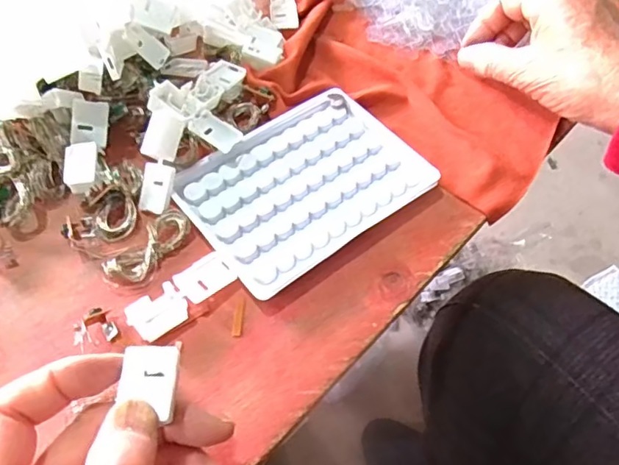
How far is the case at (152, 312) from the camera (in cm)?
26.7
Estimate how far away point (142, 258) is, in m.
0.28
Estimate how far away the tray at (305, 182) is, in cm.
31.4
